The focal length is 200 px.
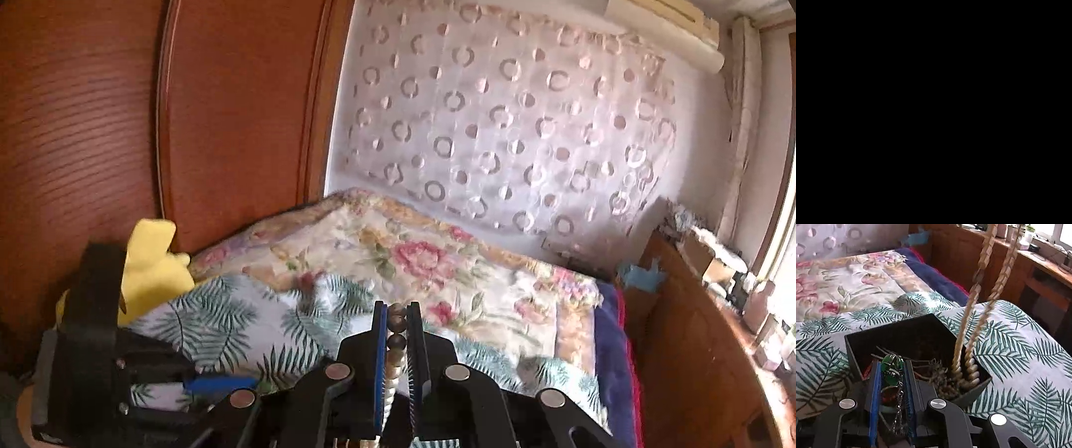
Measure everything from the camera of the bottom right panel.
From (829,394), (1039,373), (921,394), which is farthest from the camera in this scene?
(1039,373)

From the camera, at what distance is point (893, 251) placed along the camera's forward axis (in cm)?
136.4

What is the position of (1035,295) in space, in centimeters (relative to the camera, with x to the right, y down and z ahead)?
(74.2, -26.4, 124.9)

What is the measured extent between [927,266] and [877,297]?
0.506m

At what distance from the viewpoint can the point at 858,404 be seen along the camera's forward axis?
0.076 meters

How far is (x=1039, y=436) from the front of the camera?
0.719 feet

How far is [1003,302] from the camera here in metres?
0.471

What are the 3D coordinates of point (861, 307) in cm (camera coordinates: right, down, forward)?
(-31.1, -12.3, 80.0)

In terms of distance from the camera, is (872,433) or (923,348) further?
(923,348)

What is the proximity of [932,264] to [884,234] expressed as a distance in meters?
0.637

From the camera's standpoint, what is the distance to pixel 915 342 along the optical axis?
0.909 ft

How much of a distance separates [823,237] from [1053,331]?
2.170 meters

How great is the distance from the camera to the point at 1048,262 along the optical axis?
3.905ft

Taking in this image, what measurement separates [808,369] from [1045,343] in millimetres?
439

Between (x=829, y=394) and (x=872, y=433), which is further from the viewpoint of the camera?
(x=829, y=394)

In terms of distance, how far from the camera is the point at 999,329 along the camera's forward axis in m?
0.380

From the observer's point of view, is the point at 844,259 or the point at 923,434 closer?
the point at 923,434

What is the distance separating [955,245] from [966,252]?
0.137 meters

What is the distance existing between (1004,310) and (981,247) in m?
1.190

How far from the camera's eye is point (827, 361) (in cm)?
24.4

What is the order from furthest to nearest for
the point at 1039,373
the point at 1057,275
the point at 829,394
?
the point at 1057,275 > the point at 1039,373 > the point at 829,394

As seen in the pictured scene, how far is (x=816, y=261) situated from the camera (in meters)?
1.080

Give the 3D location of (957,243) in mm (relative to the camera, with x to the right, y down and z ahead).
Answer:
(241, -801, 1582)
